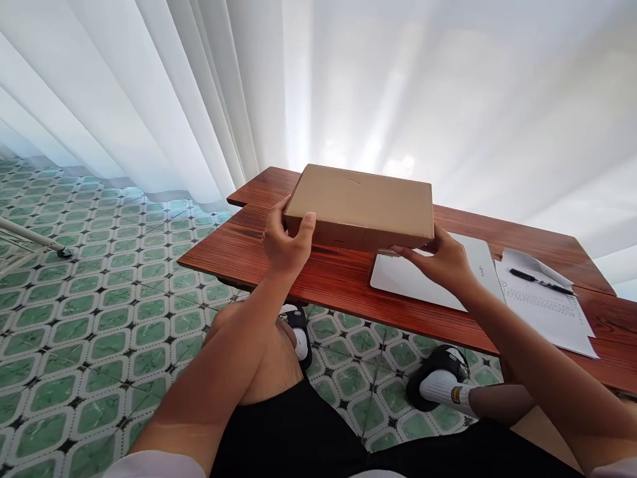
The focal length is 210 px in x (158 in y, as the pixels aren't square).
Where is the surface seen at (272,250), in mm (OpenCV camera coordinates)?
(-62, 21, 287)

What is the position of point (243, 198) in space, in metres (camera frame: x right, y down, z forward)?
(-0.199, -0.144, 0.575)

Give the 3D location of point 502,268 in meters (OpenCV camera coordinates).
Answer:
(0.431, 0.091, 0.467)

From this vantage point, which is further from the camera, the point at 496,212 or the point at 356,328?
the point at 356,328

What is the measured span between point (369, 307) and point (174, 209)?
124.3 cm

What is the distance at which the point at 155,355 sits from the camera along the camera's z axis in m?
0.71

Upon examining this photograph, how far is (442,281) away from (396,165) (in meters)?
0.47

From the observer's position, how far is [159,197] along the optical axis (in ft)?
3.60

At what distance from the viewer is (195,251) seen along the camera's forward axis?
429 millimetres

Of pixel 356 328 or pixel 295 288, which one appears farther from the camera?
pixel 356 328

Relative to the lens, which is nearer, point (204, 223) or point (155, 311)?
point (155, 311)

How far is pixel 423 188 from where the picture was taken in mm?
332

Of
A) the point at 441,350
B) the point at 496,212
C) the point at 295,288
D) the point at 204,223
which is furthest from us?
the point at 204,223

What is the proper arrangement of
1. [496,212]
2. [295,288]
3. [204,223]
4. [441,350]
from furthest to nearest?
[204,223] > [441,350] > [496,212] > [295,288]

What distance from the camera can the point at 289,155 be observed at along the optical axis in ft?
2.27

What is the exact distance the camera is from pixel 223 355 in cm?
25.6

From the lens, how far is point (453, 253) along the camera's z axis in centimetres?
27.7

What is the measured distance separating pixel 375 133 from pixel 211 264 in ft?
1.86

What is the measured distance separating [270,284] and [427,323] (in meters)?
0.28

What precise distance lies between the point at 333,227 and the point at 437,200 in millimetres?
394

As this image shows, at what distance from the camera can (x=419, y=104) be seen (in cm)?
45.3

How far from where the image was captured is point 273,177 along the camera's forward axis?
2.193ft

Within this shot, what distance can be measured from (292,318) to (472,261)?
0.59m
